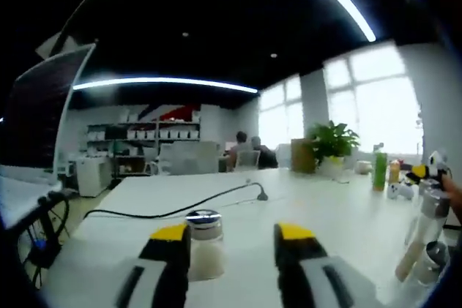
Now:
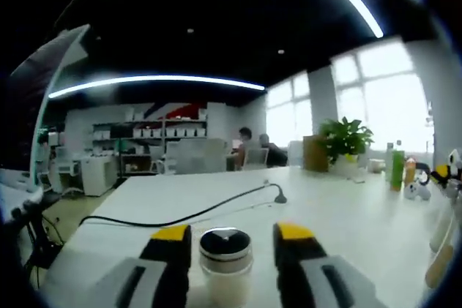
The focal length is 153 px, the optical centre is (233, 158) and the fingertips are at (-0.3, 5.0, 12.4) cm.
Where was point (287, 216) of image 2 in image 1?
[270, 213]
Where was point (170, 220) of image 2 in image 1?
[165, 212]
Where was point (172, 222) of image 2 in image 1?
[167, 213]
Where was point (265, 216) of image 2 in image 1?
[249, 212]
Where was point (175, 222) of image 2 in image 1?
[169, 213]
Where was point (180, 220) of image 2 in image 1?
[173, 212]
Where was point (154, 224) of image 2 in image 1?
[153, 215]
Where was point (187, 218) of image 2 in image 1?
[179, 211]
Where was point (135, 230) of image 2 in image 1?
[136, 221]
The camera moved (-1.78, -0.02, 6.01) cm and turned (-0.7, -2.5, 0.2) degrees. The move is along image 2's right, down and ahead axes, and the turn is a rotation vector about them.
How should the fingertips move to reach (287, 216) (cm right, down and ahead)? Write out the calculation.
In image 1: (270, 213)
Lens distortion: too large to triangulate
Estimated depth ≈ 33.1 cm
Right of the camera ≈ 13.0 cm
Down from the camera ≈ 14.0 cm
Offset = (right, down, depth) − fingertips = (13.0, 14.0, 33.1) − (-0.3, 5.0, 12.4) = (13.3, 9.0, 20.7) cm
Is that point where the fingertips would close? no
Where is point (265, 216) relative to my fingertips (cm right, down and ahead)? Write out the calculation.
In image 1: (249, 212)
Lens distortion: too large to triangulate
Estimated depth ≈ 34.0 cm
Right of the camera ≈ 7.7 cm
Down from the camera ≈ 13.9 cm
Offset = (right, down, depth) − fingertips = (7.7, 13.9, 34.0) − (-0.3, 5.0, 12.4) = (8.0, 8.9, 21.6) cm
Is that point where the fingertips would close? no
